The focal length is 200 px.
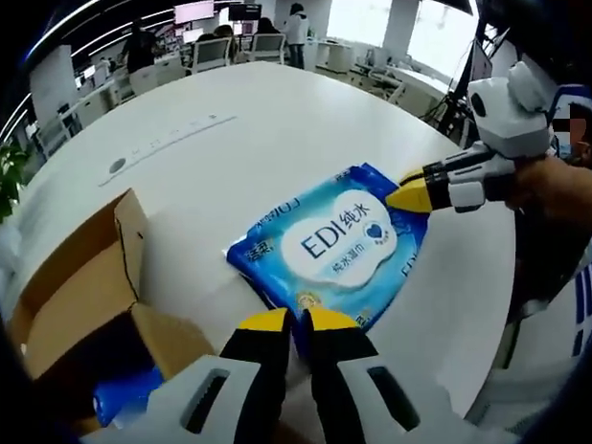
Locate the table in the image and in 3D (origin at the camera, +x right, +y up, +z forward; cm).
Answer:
(273, 125), at (-3.9, 16.6, 32.0)

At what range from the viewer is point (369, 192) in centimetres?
19.3

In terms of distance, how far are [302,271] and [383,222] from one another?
0.291 feet

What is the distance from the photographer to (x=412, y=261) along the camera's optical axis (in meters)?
0.15

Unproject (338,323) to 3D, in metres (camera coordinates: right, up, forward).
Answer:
(0.021, -0.051, 0.090)

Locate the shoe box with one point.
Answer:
(86, 298)

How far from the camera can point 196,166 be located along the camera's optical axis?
0.25m

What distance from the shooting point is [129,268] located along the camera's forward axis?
7.4 centimetres

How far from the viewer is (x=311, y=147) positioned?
28.6 cm

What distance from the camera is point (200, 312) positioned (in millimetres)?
145

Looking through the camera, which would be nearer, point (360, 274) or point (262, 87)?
point (360, 274)

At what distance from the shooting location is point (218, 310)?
5.84 inches

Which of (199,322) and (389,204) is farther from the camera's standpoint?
(389,204)

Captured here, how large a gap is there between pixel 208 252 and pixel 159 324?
0.11 m

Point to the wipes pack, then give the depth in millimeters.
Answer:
(335, 245), 154 millimeters

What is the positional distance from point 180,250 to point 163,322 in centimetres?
10.9

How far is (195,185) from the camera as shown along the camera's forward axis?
0.23 m

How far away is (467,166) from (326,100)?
1.244 feet

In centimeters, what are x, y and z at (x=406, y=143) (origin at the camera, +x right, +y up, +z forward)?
(21.8, 15.5, 33.5)

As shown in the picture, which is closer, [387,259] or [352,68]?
[387,259]
